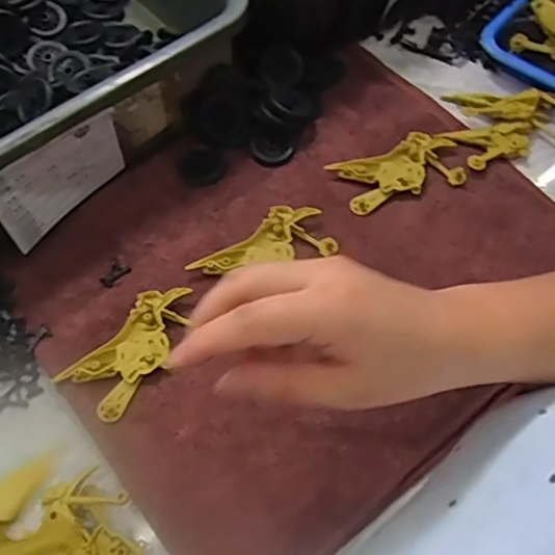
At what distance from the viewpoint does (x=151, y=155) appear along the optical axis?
1.601 ft

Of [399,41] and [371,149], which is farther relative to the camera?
[399,41]

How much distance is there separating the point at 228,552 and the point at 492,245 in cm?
29.1

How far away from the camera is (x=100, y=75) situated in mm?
457

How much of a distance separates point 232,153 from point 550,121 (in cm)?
27.9

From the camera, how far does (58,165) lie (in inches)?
16.58

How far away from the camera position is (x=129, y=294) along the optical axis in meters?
0.42

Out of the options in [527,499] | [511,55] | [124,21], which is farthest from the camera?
[124,21]

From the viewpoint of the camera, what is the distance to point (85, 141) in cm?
42.6

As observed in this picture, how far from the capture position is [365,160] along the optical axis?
47.6 centimetres

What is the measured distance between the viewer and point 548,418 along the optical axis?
11.34 inches

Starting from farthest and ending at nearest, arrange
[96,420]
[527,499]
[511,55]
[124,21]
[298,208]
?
[124,21] > [511,55] > [298,208] > [96,420] > [527,499]

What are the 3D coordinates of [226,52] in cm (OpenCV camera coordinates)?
(-4.2, -18.4, 47.7)

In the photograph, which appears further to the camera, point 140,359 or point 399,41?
point 399,41

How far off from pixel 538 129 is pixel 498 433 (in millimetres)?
313

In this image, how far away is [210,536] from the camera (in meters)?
0.36

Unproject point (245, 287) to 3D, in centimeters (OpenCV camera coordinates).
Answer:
(-1.4, 0.4, 26.5)

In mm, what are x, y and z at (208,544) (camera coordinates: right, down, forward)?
(-42, 162, 356)

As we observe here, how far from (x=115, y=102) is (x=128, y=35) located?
17.9 centimetres

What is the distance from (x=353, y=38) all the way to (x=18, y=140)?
331 millimetres

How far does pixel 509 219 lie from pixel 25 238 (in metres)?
0.37

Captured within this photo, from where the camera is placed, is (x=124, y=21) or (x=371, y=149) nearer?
(x=371, y=149)

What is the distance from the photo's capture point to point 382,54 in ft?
1.81
